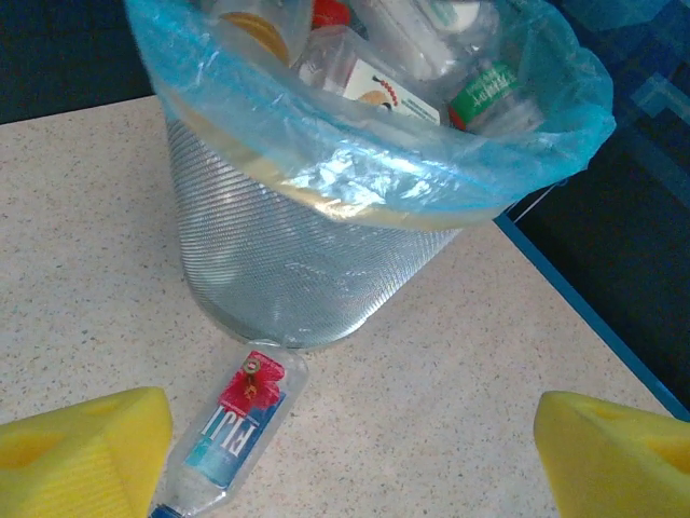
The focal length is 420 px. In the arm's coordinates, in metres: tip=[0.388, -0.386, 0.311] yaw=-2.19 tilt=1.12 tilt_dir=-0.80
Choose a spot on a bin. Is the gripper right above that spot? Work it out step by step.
Bin: at (291, 270)
Spot straight below the gripper: (221, 508)
Error right in the image ~ 0.007 m
Error up in the image ~ 0.118 m
Image right, in the arm's axes = (cos(yaw), sin(yaw)) = (cos(-2.19), sin(-2.19)) = (-0.580, -0.814)
Image up, in the arm's axes = (-sin(yaw), cos(yaw)) = (0.814, -0.580)
Move = error right * image right + error up * image up = 0.007 * (-0.580, -0.814) + 0.118 * (0.814, -0.580) = (0.092, -0.074) m
Target = tip + move = (0.388, -0.386) + (0.092, -0.074) = (0.480, -0.460) m
Distance to move = sqrt(0.092**2 + (-0.074)**2) = 0.118 m
Lined up (within 0.02 m)? 0.118 >= 0.02, so no
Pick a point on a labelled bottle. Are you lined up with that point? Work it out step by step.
Labelled bottle: at (239, 426)
Spot straight below the gripper: (221, 508)
Error right in the image ~ 0.000 m
Error up in the image ~ 0.048 m
Image right, in the arm's axes = (cos(yaw), sin(yaw)) = (cos(-2.19), sin(-2.19)) = (-0.580, -0.814)
Image up, in the arm's axes = (-sin(yaw), cos(yaw)) = (0.814, -0.580)
Move = error right * image right + error up * image up = 0.000 * (-0.580, -0.814) + 0.048 * (0.814, -0.580) = (0.039, -0.028) m
Target = tip + move = (0.388, -0.386) + (0.039, -0.028) = (0.427, -0.414) m
Distance to move = sqrt(0.039**2 + (-0.028)**2) = 0.048 m
Lined up (within 0.02 m)? 0.048 >= 0.02, so no
